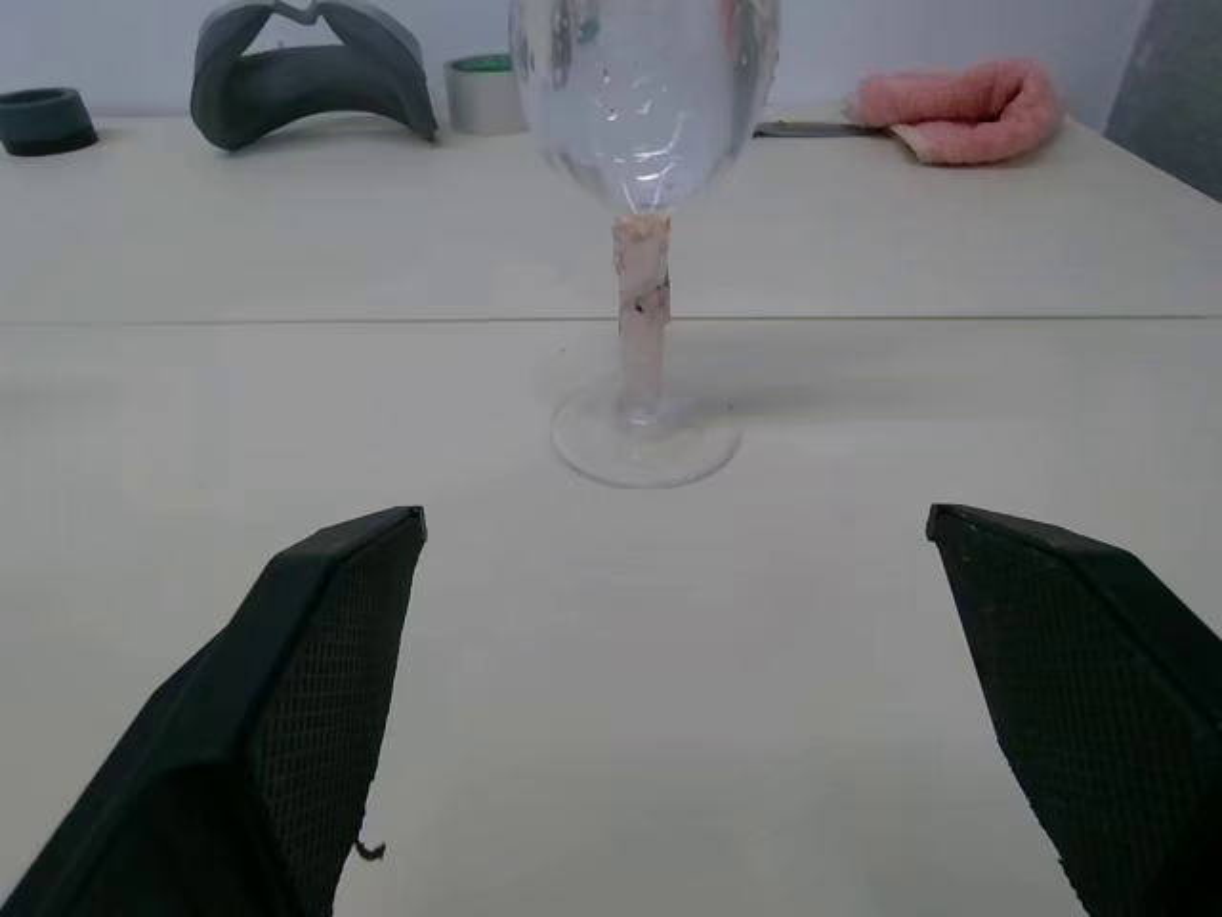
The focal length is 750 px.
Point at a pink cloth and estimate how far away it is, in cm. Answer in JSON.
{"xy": [990, 113], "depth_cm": 52.3}
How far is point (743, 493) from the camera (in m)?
0.242
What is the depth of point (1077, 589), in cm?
7.1
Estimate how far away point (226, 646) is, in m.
0.064
